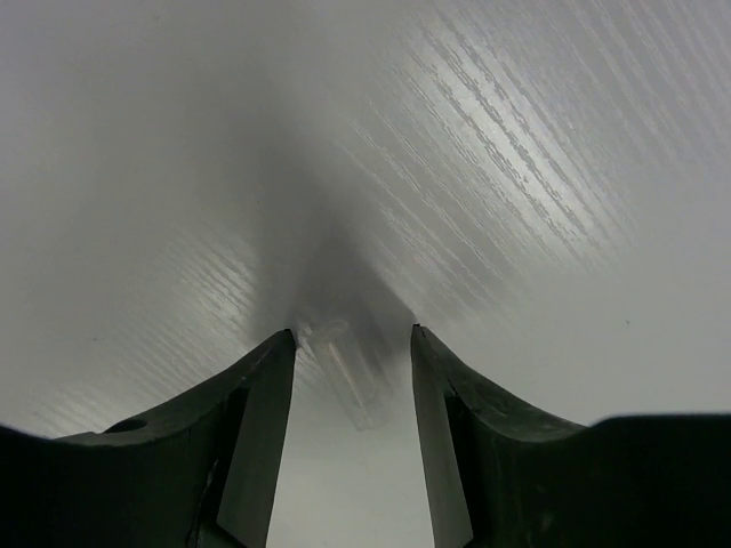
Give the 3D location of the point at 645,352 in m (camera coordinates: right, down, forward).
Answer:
(0.103, 0.028, 0.165)

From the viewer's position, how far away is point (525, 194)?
0.451 ft

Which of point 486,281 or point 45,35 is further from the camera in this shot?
point 486,281

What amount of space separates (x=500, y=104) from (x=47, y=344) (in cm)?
15.8

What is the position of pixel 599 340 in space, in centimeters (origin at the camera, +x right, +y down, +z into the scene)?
(8.3, 2.3, 16.1)

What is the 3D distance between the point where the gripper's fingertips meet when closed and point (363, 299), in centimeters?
1.3

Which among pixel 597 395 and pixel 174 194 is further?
pixel 597 395

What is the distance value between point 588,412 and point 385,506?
90 mm

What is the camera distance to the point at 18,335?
142mm

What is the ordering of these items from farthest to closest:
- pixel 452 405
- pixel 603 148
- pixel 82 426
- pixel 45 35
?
pixel 82 426
pixel 603 148
pixel 45 35
pixel 452 405

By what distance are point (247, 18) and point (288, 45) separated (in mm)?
12

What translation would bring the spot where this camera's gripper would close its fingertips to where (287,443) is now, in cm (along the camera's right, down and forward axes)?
(-2.5, 4.3, 1.9)

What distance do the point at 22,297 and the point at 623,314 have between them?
197 mm

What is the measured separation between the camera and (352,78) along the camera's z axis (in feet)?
0.395

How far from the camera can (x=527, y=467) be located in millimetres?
47

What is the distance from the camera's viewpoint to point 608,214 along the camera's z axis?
5.60 inches

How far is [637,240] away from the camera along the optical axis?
0.481 ft

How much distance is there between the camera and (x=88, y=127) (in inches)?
4.71

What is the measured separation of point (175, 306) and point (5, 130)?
64 millimetres

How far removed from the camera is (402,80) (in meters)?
0.122

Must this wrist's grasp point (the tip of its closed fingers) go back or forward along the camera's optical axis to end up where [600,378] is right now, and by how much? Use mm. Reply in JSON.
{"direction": "forward", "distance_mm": 19}

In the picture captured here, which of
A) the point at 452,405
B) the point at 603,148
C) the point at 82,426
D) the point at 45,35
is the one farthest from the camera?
the point at 82,426

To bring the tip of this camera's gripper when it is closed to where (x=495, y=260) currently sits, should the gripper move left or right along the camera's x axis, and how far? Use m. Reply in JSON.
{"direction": "right", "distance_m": 0.046}

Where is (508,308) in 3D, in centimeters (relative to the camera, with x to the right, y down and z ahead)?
(4.8, 1.1, 15.3)

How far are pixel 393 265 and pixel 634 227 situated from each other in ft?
0.260

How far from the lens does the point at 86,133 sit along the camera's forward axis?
0.394 feet

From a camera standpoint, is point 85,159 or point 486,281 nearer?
point 85,159
